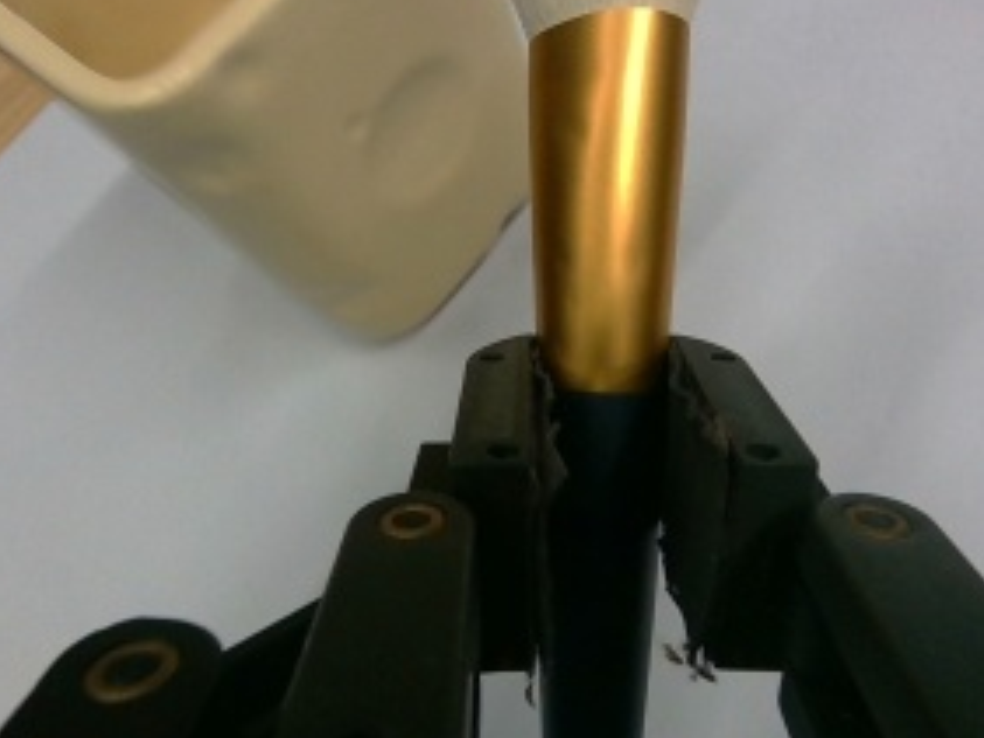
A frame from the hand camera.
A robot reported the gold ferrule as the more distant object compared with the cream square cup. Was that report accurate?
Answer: No
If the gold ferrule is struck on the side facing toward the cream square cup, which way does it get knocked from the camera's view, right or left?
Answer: Right
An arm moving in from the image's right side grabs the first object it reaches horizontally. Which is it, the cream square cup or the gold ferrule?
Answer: The gold ferrule
